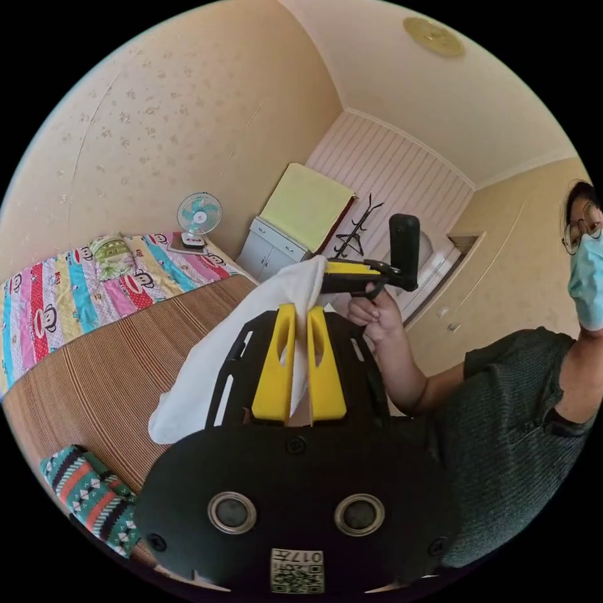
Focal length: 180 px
[request] So how far away from us is the spot at (x=208, y=276) in this picture? Roughly is fine.
[reply] 1.3 m.
[request] Would you say the spot at (x=440, y=363) is behind the spot at (x=422, y=291), depth-wise, from the camera's view? Yes or no?
[reply] No.
[request] how far between the spot at (x=448, y=206) and the spot at (x=208, y=276)
Roughly is fine.
[reply] 3.3 m.
